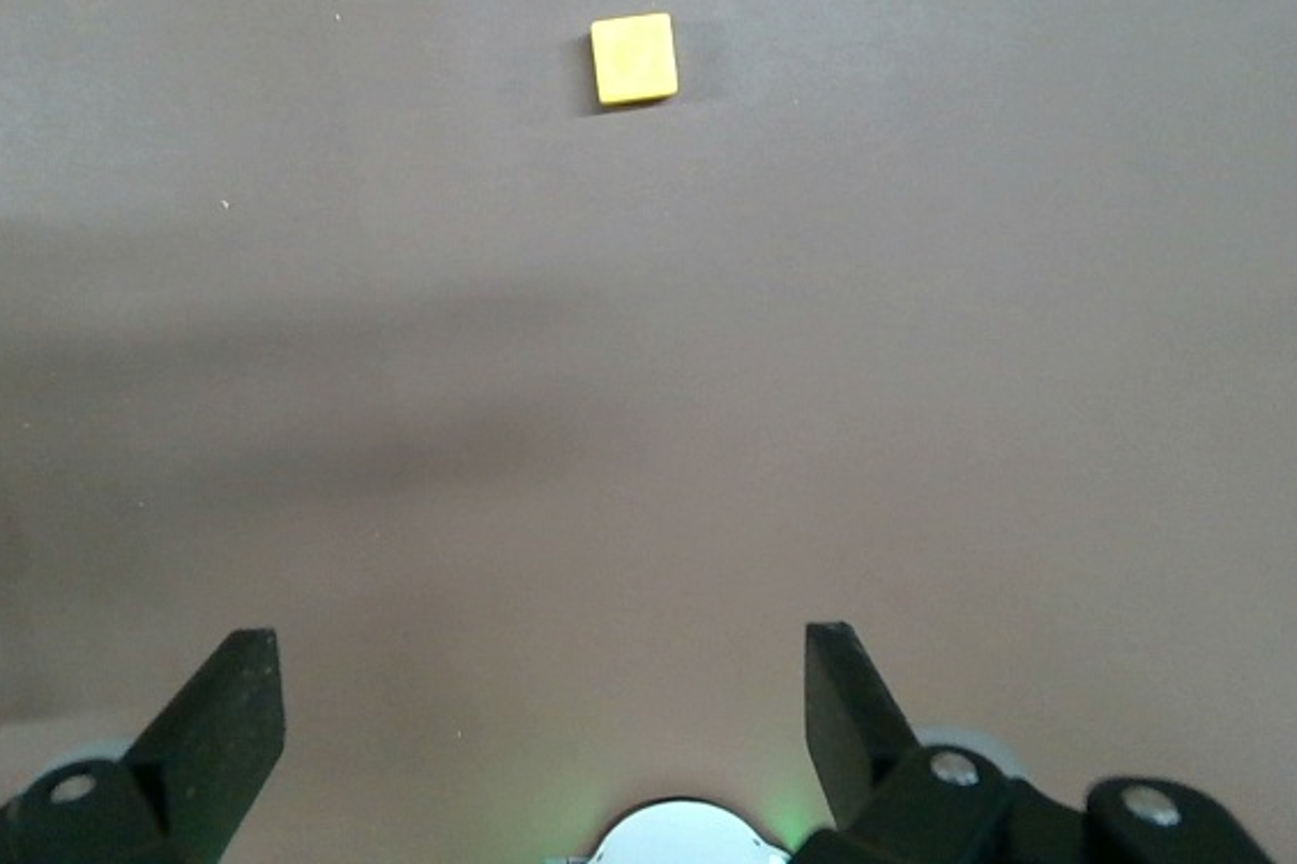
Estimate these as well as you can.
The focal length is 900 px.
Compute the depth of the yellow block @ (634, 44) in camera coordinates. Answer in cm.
About 55.6 cm.
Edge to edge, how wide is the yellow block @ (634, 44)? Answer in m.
Around 0.050 m, I'd say.
